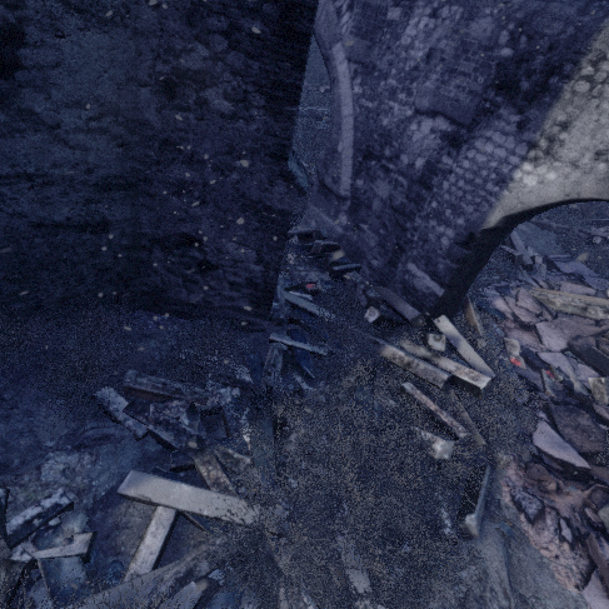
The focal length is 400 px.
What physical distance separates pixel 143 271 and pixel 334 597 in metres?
3.98

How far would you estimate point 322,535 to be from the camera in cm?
337

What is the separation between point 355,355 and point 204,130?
3.19 m

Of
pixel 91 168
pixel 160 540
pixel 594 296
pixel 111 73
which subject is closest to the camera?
pixel 160 540

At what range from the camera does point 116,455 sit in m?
3.74

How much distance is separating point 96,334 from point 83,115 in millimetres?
2332

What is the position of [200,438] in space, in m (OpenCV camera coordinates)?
(-1.05, 1.34, 3.94)

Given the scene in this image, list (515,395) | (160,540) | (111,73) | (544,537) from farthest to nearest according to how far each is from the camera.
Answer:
(515,395)
(544,537)
(111,73)
(160,540)

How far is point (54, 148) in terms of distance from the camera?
355 cm

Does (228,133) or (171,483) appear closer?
(171,483)

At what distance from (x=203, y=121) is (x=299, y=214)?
4517 mm

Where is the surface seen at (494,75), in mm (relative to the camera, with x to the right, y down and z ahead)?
(2129, -2583, 4635)

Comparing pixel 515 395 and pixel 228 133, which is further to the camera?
pixel 515 395

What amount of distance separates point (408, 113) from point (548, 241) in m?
7.76

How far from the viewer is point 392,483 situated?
13.0 ft

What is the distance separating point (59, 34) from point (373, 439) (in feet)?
15.2

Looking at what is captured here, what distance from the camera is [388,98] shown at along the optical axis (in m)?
5.80

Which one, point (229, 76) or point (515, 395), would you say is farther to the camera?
point (515, 395)

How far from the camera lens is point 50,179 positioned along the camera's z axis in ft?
12.1

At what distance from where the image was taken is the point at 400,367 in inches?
209

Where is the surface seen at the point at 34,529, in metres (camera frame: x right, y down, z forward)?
(-2.09, 1.74, 2.98)

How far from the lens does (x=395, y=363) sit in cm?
531

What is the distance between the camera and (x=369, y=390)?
499 centimetres
